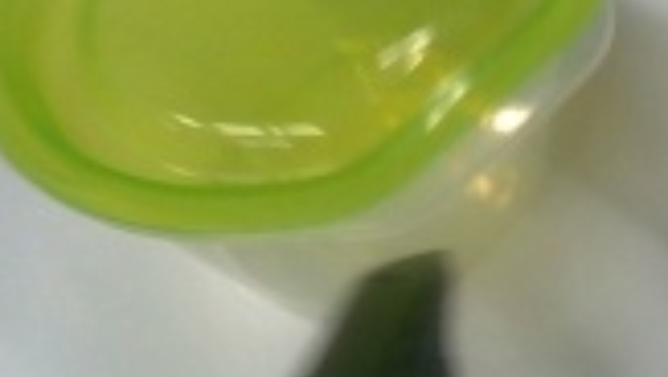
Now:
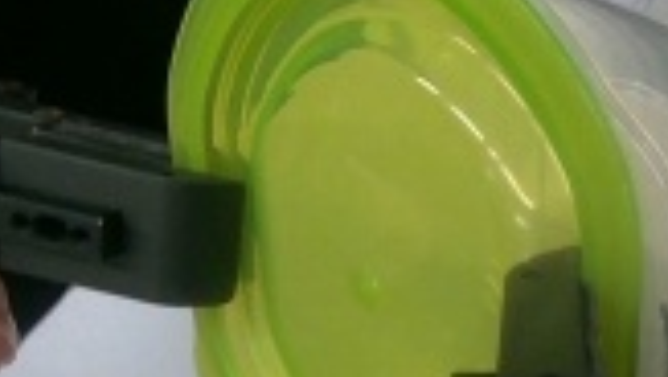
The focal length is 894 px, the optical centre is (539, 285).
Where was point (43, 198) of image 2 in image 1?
moved
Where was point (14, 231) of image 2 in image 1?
moved
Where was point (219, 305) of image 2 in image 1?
moved
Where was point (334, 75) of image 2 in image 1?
moved
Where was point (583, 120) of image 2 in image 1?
moved
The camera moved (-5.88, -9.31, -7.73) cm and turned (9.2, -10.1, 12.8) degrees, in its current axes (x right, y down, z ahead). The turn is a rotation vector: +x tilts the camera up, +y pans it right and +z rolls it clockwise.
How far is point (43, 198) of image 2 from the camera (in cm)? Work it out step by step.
Same point in image 1: it moved, so can't triangulate
Depth by eye ≈ 15.1 cm
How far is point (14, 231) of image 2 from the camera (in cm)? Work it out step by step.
Same point in image 1: it moved, so can't triangulate
Depth by eye ≈ 15.1 cm
